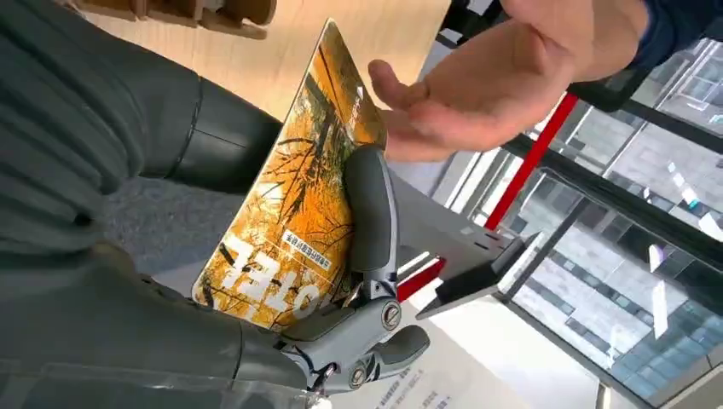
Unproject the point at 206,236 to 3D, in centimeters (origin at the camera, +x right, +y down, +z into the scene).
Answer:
(-74.8, 13.9, 176.0)

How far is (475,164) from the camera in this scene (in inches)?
129.75

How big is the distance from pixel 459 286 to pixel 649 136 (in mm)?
2653

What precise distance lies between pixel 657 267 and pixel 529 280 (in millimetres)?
965

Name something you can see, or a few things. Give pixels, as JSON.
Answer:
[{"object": "card", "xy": [298, 212]}]

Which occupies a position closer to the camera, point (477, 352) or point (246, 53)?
point (246, 53)

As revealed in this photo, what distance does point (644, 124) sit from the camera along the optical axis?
2.818 meters

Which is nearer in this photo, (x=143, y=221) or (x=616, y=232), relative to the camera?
(x=143, y=221)

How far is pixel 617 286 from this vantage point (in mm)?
3059

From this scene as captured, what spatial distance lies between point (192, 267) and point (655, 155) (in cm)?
334.4

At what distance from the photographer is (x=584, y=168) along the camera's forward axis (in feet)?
9.729

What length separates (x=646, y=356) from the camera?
3.039 metres

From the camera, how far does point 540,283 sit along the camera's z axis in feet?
10.975

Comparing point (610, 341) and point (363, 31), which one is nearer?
point (363, 31)

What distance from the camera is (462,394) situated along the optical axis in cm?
306.2

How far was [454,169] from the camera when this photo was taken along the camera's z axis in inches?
129.68

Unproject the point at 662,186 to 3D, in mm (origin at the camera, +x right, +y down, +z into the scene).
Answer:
(2326, -166, 2830)

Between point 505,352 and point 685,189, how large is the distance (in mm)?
1878
